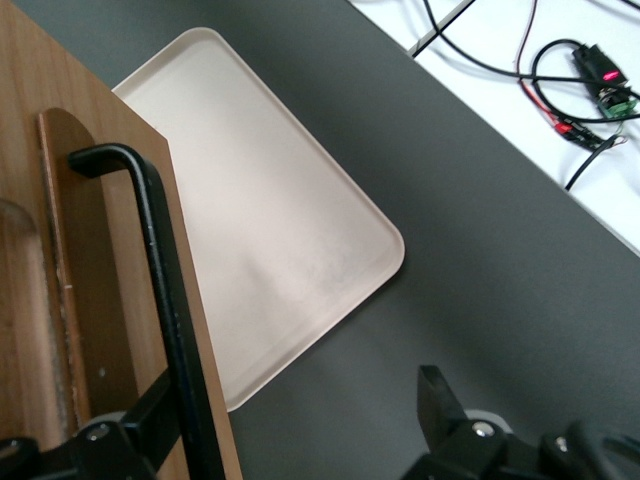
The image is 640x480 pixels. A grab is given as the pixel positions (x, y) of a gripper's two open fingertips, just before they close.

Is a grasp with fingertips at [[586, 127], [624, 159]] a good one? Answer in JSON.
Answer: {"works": true}

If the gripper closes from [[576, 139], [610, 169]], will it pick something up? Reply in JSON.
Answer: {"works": true}

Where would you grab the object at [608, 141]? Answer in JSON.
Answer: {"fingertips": [[589, 139], [610, 156]]}

